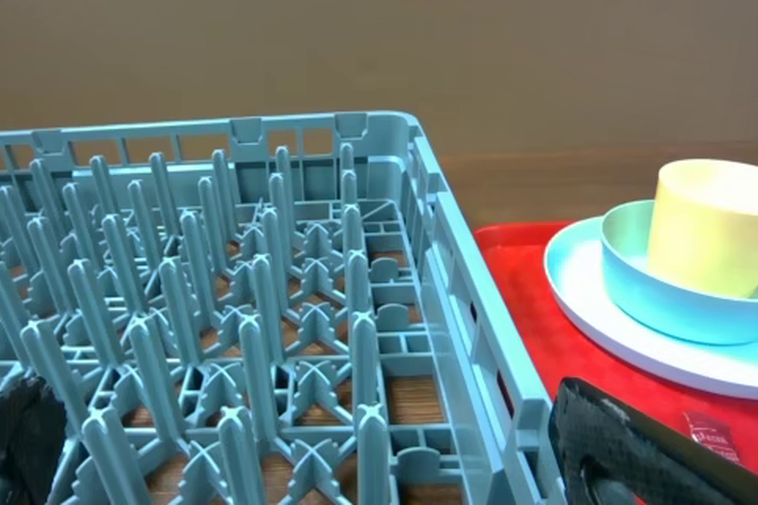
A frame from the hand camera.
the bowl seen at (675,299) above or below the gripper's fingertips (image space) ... Above
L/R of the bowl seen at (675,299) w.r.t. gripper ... Right
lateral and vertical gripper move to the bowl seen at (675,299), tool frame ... 22.0 cm right; 10.1 cm down
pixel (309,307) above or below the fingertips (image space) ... Above
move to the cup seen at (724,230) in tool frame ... 24.3 cm right; 6.1 cm down; 19.2 cm forward
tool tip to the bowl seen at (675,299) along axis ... 18.1 cm
